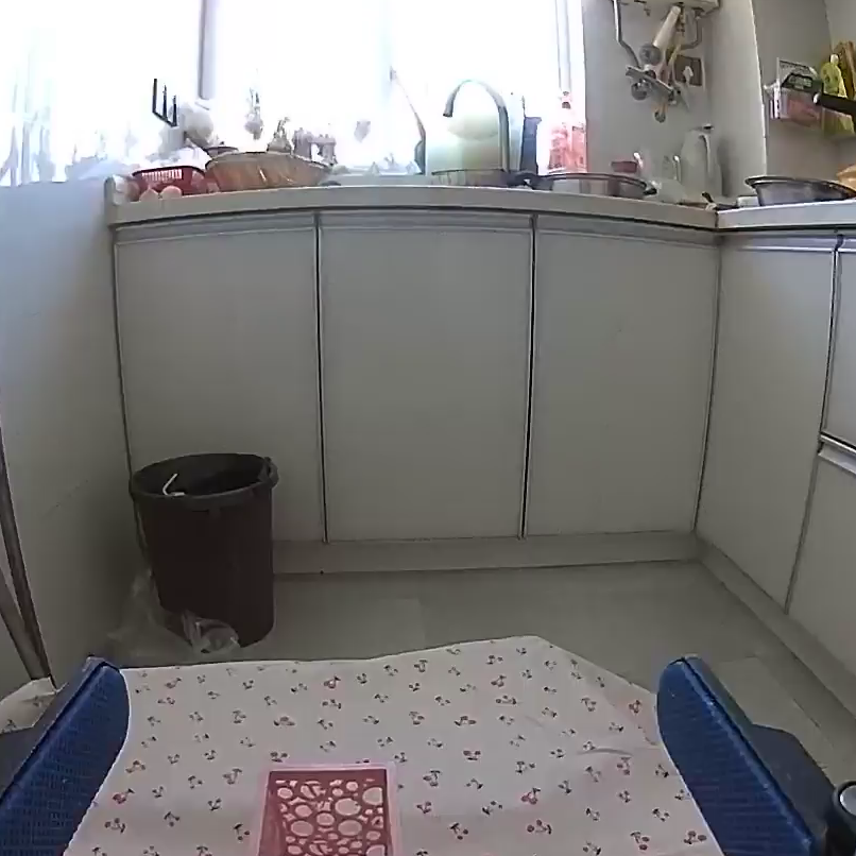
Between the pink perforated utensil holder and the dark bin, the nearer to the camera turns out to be the pink perforated utensil holder.
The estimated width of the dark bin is 22 cm.
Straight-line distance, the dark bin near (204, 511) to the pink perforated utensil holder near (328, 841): 71 cm.
